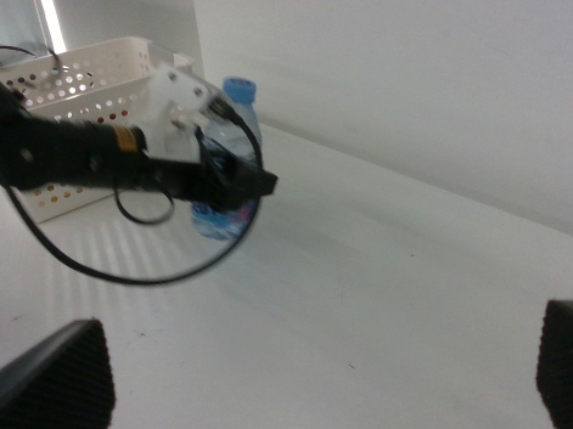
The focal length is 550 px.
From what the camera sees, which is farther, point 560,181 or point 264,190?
point 560,181

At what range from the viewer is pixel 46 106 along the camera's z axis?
2.004ft

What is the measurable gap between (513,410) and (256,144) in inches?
11.84

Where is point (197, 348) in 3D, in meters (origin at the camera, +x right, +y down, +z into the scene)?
(-0.077, 0.117, 0.480)

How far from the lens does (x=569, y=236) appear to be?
0.601 metres

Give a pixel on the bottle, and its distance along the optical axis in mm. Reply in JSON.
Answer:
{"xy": [235, 101], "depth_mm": 501}

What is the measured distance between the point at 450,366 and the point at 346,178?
1.055 ft

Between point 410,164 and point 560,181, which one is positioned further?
point 410,164

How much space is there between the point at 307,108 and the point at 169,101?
409 millimetres

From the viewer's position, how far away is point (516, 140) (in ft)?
2.079

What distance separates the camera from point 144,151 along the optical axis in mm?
452

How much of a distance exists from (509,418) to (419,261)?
7.58 inches

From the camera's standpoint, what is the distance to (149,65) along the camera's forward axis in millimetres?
849

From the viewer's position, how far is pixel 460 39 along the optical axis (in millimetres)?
625

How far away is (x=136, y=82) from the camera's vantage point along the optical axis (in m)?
0.686

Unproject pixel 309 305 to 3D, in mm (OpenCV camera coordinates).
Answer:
(22, 86, 517)

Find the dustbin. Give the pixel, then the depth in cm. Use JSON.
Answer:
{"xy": [86, 71], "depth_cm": 81.0}

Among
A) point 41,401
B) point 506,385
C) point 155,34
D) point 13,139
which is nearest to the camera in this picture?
point 41,401

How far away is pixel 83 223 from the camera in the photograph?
656 mm
